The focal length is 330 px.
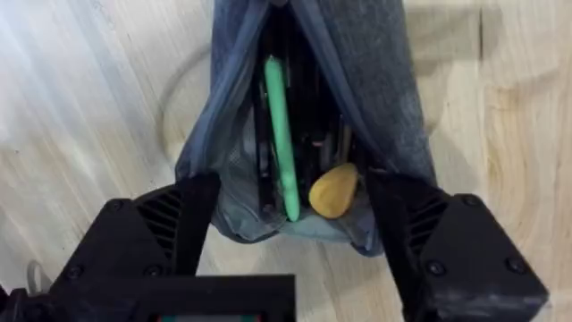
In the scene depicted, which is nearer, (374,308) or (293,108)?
(293,108)

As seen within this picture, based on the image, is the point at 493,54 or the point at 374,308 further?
the point at 374,308

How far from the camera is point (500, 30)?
20.0 cm

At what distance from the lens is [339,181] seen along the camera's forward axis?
22.6cm

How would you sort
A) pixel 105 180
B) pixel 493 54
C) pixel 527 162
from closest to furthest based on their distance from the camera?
pixel 493 54 → pixel 527 162 → pixel 105 180

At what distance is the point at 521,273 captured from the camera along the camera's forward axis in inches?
4.15

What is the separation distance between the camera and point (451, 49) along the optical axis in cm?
20.6

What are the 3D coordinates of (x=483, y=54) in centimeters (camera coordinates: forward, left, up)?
(20.6, -12.2, 6.5)

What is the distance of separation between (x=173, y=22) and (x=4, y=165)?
0.622ft

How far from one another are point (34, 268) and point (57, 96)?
182mm

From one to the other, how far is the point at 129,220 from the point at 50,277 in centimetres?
25.8

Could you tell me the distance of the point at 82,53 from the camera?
0.224 meters

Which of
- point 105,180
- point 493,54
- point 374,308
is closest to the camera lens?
point 493,54

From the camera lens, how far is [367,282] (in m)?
0.286

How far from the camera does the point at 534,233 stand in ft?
0.836

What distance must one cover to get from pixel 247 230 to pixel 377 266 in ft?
0.407

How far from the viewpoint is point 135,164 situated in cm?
25.6

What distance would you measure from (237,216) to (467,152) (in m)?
0.169

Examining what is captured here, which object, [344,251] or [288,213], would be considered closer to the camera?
[288,213]

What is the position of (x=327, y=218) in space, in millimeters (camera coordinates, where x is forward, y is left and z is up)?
(234, -27, -45)

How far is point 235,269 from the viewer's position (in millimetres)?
291

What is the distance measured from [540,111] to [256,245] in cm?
23.0

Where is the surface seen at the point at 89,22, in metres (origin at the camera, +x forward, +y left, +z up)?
(0.216, 0.132, 0.088)
